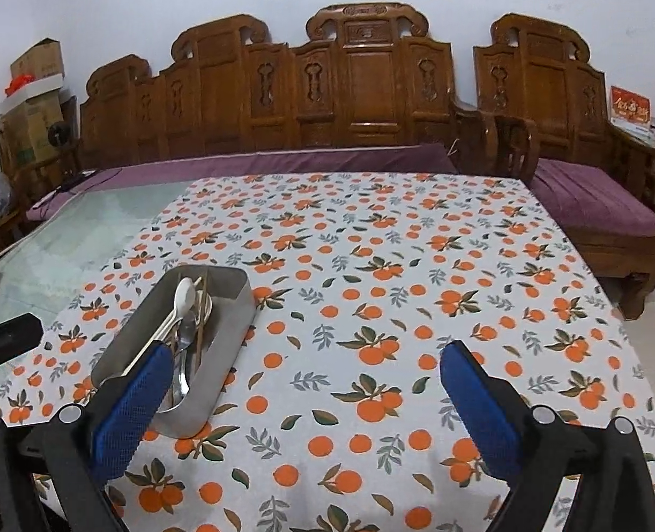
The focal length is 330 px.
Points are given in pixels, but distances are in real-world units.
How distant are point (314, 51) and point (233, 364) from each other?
4.409ft

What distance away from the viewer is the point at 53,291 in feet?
1.53

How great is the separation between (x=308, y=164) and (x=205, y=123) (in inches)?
25.19

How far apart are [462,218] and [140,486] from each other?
1.999ft

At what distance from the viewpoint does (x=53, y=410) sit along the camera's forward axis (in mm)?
266

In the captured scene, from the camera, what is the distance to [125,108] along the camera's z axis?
143.8 centimetres

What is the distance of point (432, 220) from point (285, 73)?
109.6 cm

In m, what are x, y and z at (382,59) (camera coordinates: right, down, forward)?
(0.242, -0.855, 1.168)

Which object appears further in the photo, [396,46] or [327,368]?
[396,46]

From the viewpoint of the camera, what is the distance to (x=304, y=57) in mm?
1222

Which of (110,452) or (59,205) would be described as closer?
(110,452)

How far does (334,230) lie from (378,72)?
3.284 ft

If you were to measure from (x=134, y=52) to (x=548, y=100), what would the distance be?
210.5 centimetres

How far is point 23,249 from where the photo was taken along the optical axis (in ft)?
2.05

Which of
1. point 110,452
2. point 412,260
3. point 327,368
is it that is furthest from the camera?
point 412,260

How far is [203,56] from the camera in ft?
4.17

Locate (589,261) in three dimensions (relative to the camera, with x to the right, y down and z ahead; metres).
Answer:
(0.822, -0.005, 0.791)

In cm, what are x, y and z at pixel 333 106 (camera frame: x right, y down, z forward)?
(3.1, -67.3, 128.2)

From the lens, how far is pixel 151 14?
3.851 feet

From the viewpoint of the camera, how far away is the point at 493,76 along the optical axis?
1.10 metres

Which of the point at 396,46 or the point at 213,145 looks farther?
the point at 213,145

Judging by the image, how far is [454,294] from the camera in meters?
0.41

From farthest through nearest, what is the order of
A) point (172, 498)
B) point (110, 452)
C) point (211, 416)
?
1. point (211, 416)
2. point (172, 498)
3. point (110, 452)
